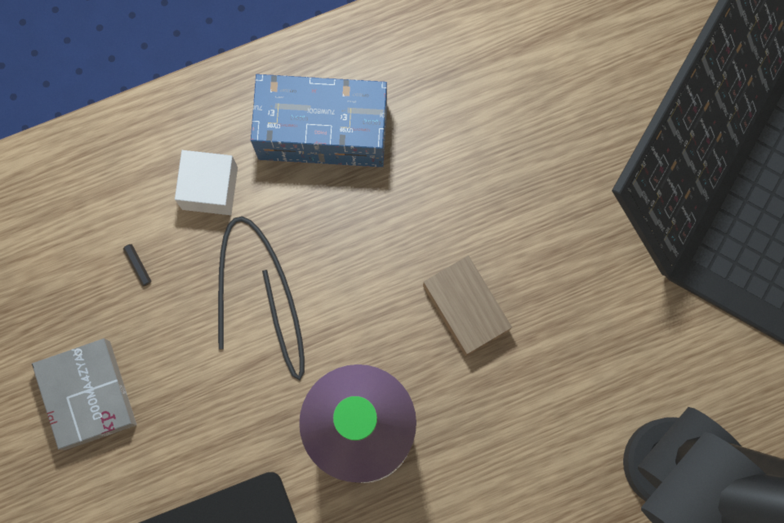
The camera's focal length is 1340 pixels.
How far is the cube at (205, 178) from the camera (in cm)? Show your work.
Physical size ≈ 5.6 cm
Edges: (202, 212), (209, 152)
Size in pixels = √((209 - 202)² + (212 - 152)²) = 60 px
Depth = focal length · physical size / size in pixels = 1340 · 5.6 / 60 = 125.1 cm
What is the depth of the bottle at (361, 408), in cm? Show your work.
Physical size ≈ 8.6 cm
Edges: (343, 479), (372, 366)
Size in pixels = √((372 - 343)² + (479 - 366)²) = 117 px
Depth = focal length · physical size / size in pixels = 1340 · 8.6 / 117 = 98.5 cm
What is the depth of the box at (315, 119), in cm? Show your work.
Physical size ≈ 12.0 cm
Edges: (252, 116), (385, 124)
Size in pixels = √((385 - 252)² + (124 - 116)²) = 133 px
Depth = focal length · physical size / size in pixels = 1340 · 12.0 / 133 = 120.9 cm
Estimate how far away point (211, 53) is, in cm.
225.3
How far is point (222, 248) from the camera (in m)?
1.260
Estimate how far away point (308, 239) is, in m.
1.267
